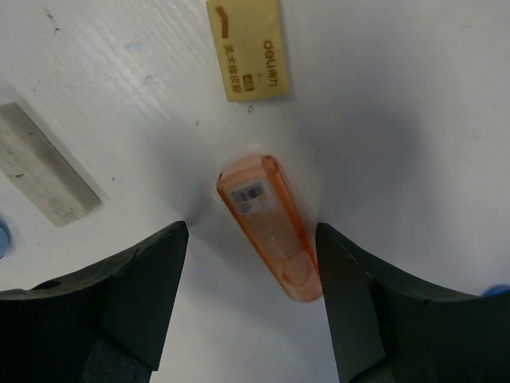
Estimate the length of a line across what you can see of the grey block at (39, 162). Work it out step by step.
Physical size: about 2.3 cm
Opposite edges: (15, 184), (55, 149)
Size in the image = sqrt((55 - 15)^2 + (184 - 149)^2) = 53 px
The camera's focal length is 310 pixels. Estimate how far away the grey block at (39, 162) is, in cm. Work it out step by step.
Distance = focal length * physical size / size in the image = 310 * 2.3 / 53 = 13.5 cm
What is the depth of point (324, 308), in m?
0.179
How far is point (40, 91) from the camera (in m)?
0.123
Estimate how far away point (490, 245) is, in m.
0.151
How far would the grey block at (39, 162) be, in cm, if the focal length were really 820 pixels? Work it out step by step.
Distance = focal length * physical size / size in the image = 820 * 2.3 / 53 = 35.6 cm
